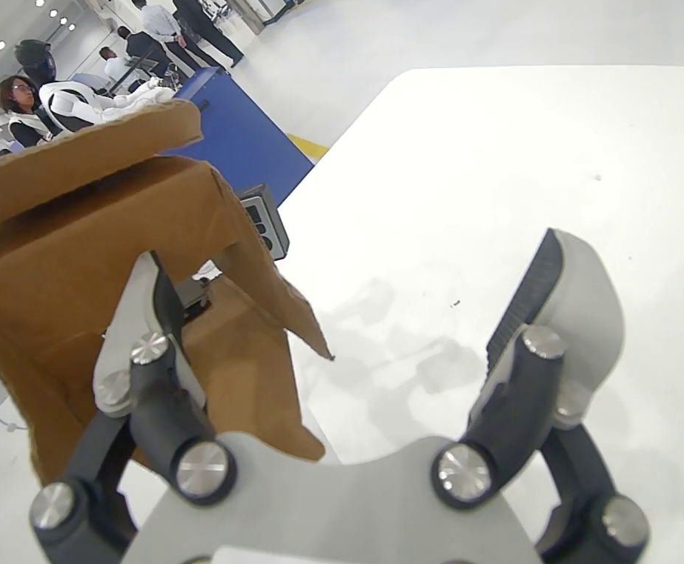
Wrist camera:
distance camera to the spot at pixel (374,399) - 41 centimetres.
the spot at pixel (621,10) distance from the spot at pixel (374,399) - 195 centimetres.
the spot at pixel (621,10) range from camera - 132 centimetres.
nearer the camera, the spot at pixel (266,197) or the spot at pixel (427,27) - The spot at pixel (266,197).
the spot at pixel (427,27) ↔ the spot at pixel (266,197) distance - 267 centimetres.
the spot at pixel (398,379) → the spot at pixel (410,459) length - 35 centimetres.
